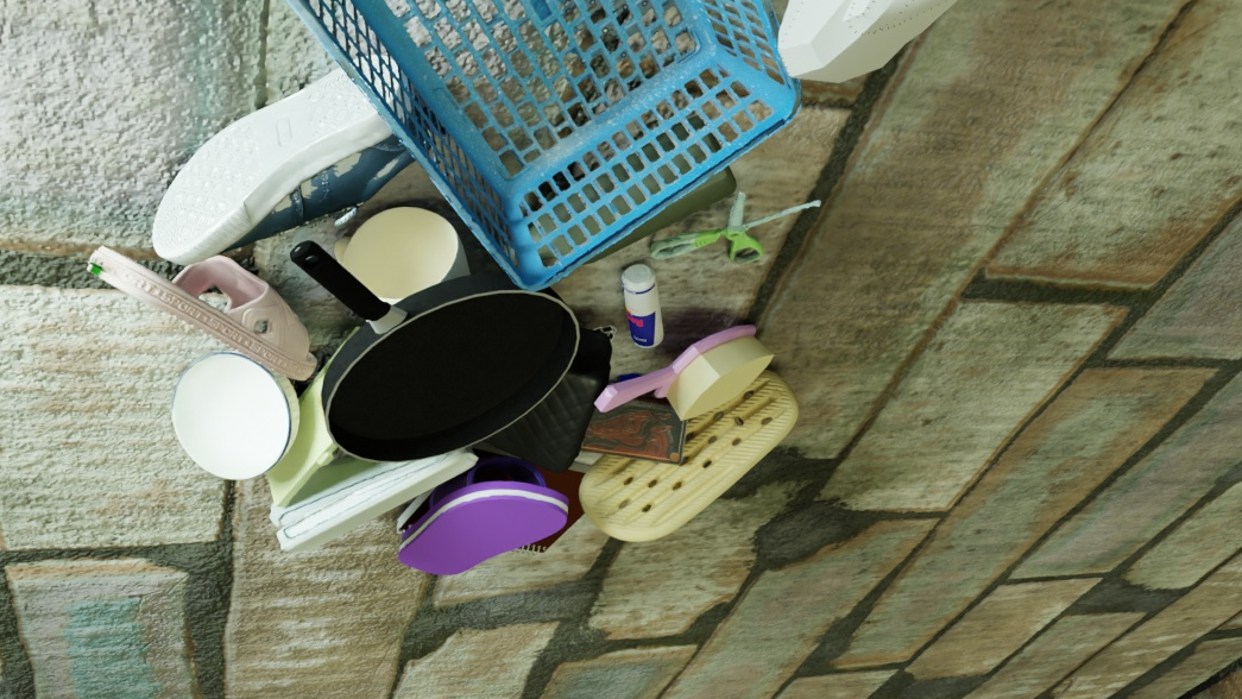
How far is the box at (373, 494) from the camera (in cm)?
108.3
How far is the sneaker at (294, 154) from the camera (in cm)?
81.3
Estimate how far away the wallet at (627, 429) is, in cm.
115.1
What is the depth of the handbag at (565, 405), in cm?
107.8
